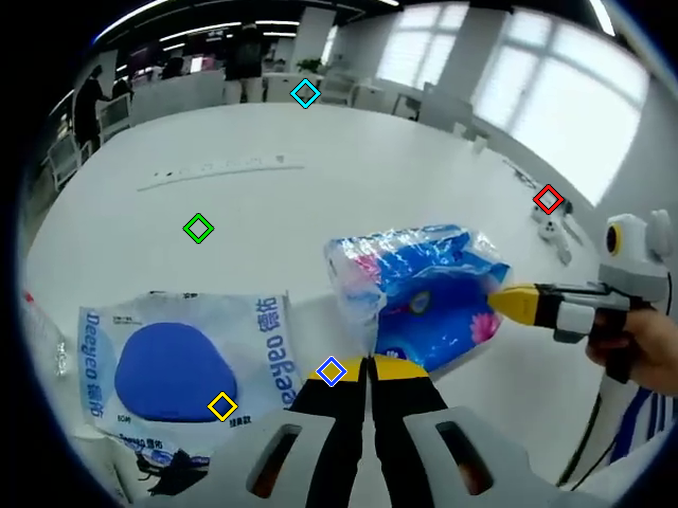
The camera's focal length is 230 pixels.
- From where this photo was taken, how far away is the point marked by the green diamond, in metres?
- approx. 0.197 m
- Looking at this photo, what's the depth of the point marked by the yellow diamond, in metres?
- approx. 0.100 m
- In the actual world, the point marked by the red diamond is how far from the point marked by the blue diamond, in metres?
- approx. 1.379 m
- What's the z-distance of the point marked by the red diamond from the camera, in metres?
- approx. 0.892 m
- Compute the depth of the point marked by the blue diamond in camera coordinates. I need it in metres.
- approx. 0.091 m
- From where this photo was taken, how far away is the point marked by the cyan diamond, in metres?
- approx. 2.224 m
